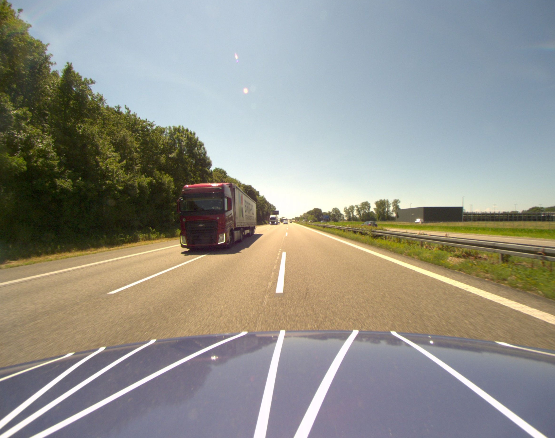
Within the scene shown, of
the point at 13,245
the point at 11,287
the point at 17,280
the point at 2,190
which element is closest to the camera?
the point at 11,287

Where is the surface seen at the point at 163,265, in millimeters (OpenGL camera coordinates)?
(-4515, -1859, -8611)

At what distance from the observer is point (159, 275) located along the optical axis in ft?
23.3

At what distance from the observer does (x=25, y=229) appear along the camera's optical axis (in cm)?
1255

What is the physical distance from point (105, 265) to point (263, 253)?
6.68 metres

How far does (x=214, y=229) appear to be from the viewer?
37.3 ft

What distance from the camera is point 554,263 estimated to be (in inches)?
190

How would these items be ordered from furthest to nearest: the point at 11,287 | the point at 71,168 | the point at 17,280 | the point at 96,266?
the point at 71,168 > the point at 96,266 > the point at 17,280 > the point at 11,287

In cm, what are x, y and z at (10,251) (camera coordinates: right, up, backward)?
(-1253, -155, -1044)

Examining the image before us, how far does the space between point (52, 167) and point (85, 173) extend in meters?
3.26

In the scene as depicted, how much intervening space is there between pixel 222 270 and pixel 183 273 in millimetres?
1270

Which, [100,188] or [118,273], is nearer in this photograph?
[118,273]

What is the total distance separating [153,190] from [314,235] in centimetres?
1937

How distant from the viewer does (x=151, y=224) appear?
79.4ft

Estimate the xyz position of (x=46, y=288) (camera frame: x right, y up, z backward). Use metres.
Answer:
(-6.17, -1.87, -5.88)

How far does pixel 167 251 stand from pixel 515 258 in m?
14.9

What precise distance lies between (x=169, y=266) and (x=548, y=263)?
11.3 metres

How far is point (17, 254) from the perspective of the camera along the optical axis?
10.9 m

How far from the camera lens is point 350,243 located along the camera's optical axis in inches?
544

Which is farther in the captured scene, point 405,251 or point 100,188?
point 100,188

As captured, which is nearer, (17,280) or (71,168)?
(17,280)

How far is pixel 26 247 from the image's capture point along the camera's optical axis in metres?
12.5

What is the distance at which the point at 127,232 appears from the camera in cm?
1990
